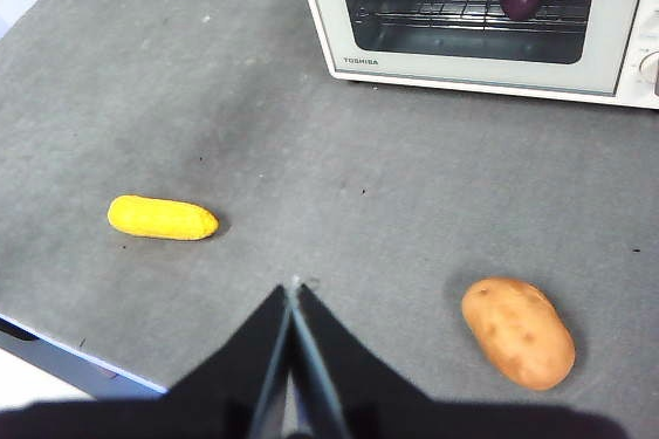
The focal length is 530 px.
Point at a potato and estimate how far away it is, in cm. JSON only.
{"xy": [512, 319], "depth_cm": 38.7}
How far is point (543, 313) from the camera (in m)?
0.387
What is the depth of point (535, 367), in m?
0.373
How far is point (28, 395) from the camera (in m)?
0.523
